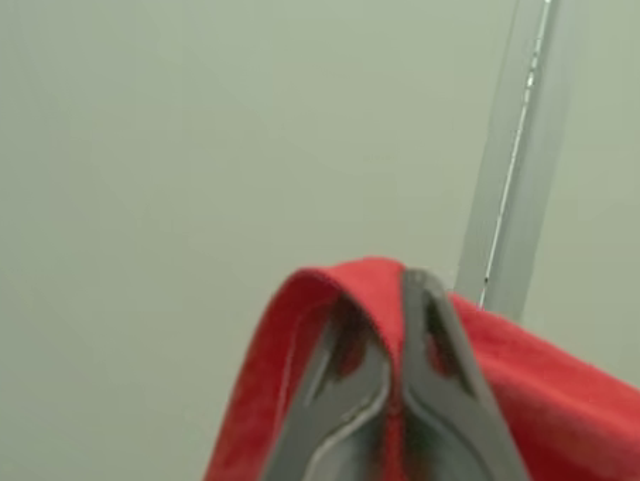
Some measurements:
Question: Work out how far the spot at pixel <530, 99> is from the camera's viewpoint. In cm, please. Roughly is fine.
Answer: 61 cm.

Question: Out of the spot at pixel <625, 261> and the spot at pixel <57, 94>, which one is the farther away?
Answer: The spot at pixel <625, 261>.

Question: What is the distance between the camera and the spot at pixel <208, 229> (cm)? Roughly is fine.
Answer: 54 cm.

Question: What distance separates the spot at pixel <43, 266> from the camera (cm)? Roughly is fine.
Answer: 51 cm.

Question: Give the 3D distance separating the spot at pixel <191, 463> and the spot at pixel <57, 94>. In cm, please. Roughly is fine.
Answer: 29 cm.

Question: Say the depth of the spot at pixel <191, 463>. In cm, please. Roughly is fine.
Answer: 54 cm.

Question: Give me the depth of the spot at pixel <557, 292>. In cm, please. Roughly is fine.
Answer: 61 cm.

